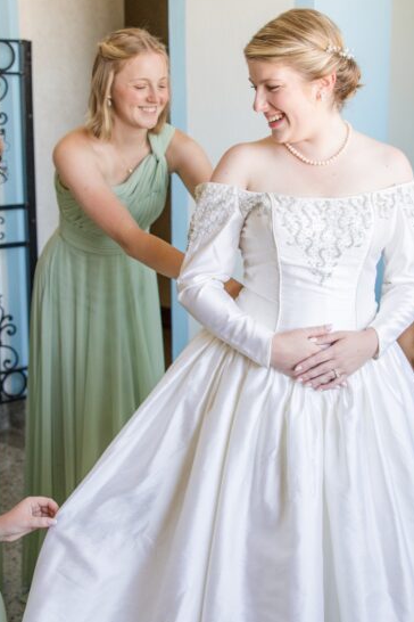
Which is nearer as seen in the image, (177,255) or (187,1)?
(177,255)

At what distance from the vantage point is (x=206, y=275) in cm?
205

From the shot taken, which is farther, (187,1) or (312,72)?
(187,1)

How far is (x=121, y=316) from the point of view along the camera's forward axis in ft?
9.63

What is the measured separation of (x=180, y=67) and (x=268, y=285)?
6.44ft

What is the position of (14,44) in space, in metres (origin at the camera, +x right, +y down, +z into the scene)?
(-0.90, -1.24, 4.54)

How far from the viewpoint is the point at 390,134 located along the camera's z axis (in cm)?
480

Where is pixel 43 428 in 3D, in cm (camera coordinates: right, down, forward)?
(-50, 36, 303)

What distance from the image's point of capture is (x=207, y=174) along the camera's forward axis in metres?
2.92

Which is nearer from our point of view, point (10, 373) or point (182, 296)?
point (182, 296)

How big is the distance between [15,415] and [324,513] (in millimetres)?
3084

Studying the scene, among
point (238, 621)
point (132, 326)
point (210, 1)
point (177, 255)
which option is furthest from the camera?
point (210, 1)

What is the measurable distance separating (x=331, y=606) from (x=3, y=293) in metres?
3.23

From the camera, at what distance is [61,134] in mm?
4929

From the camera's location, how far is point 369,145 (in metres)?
2.08

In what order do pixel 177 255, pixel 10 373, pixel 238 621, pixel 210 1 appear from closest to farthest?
pixel 238 621
pixel 177 255
pixel 210 1
pixel 10 373

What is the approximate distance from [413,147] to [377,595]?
344 centimetres

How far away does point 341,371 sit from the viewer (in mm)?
1988

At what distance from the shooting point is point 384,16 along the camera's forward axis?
12.1 feet

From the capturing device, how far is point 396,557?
6.52 ft

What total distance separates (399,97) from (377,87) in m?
1.26

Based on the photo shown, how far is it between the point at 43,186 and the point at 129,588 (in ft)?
10.3

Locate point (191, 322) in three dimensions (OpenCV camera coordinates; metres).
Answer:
(-0.06, 0.05, 4.05)
